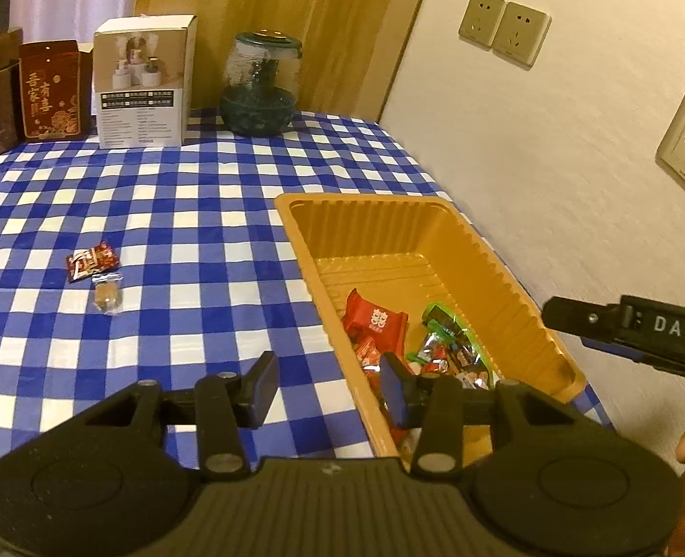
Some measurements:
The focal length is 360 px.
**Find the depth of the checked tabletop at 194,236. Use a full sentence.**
The estimated depth of the checked tabletop at 194,236 from the camera is 35.8 cm.

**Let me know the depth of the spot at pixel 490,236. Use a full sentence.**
Relative to the camera, the spot at pixel 490,236 sits at a depth of 50.4 cm.

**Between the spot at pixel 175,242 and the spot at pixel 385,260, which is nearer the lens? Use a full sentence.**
Looking at the spot at pixel 385,260 and the spot at pixel 175,242, what sits nearer the lens is the spot at pixel 175,242.

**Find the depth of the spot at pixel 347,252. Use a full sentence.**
From the lens, the spot at pixel 347,252 is about 39.2 cm away.

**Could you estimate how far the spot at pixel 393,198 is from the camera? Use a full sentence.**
The distance from the camera to the spot at pixel 393,198 comes out to 38.7 cm.

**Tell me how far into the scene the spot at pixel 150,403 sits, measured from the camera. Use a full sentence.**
The depth at the spot at pixel 150,403 is 7.7 cm.

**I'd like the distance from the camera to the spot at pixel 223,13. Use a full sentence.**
From the lens, the spot at pixel 223,13 is about 45.5 cm away.

